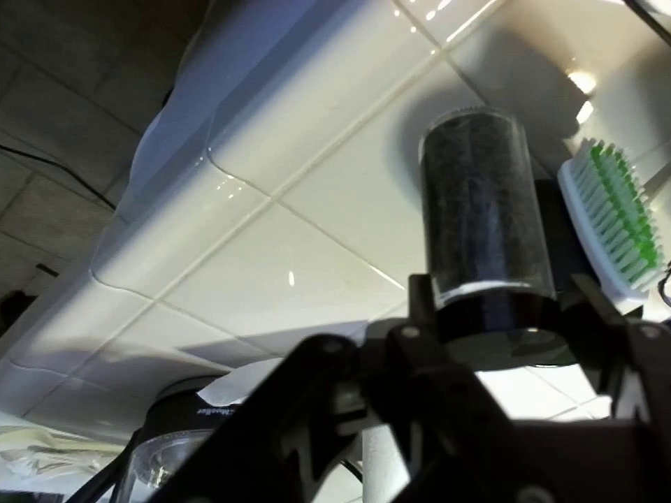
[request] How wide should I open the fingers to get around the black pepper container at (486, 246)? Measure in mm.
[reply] roughly 42 millimetres
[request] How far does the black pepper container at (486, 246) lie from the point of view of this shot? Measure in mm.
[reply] roughly 169 millimetres
